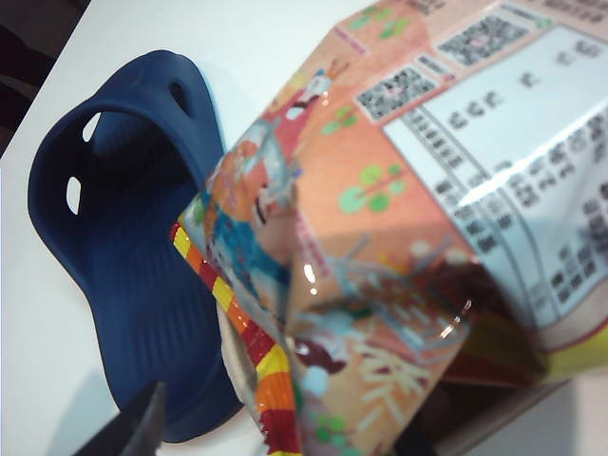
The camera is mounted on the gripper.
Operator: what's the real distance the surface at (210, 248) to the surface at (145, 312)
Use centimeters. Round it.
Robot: Around 13cm, point to point.
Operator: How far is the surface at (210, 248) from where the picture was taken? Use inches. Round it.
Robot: Approximately 5in.
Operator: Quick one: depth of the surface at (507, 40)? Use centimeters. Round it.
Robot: It's roughly 7cm from the lens.
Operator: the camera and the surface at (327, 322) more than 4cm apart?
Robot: yes
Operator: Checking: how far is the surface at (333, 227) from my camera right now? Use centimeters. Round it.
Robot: Maybe 7cm.
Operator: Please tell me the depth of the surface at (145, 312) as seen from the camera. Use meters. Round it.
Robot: 0.22m or so.
